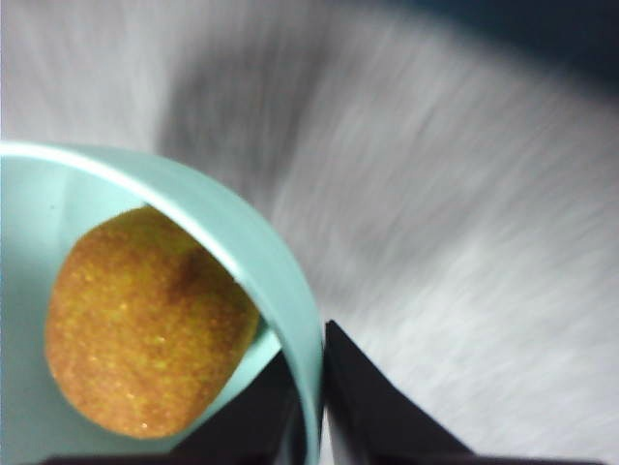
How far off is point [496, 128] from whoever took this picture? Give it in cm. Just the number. 14.0
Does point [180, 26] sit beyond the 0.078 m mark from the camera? Yes
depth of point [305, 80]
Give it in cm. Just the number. 15.1
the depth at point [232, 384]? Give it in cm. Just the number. 15.1
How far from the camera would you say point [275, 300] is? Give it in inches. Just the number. 3.1
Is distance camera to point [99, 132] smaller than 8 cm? No
